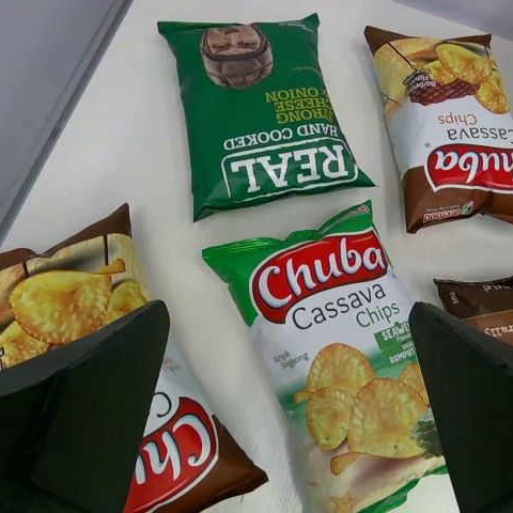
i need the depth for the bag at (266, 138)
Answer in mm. 417 mm
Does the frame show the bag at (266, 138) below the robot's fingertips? no
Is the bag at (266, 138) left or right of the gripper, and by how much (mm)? left by 31 mm
